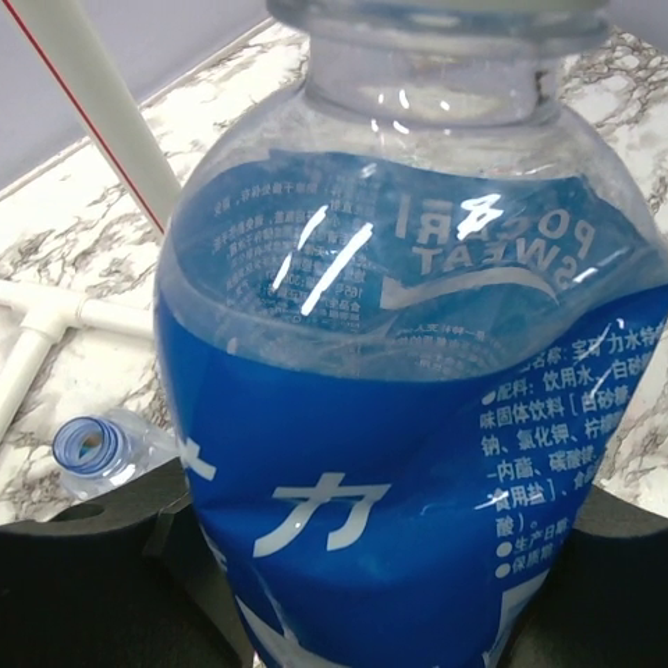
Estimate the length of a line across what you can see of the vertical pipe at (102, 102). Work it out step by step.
Physical size ≈ 2.3 cm
Endpoints: (80, 118), (126, 87)
Size in pixels = sqrt((126 - 80)^2 + (118 - 87)^2) = 55 px
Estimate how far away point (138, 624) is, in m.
0.064
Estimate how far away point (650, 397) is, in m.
0.493
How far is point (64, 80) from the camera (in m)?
0.209
